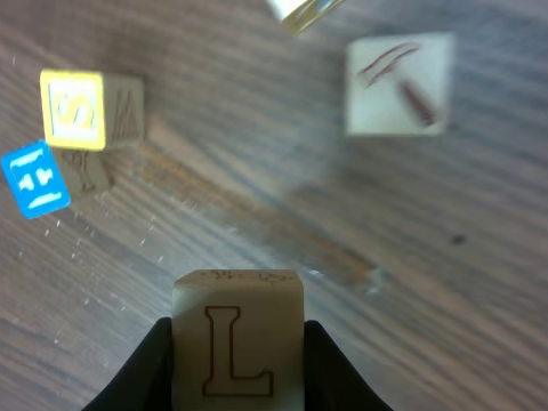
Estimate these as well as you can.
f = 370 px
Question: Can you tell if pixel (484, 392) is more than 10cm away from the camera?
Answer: Yes.

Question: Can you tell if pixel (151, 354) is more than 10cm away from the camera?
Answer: No.

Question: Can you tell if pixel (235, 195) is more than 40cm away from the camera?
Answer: No.

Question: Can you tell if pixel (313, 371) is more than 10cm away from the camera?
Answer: No.

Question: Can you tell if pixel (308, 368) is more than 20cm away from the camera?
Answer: No.

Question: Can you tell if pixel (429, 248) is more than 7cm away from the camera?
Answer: Yes.

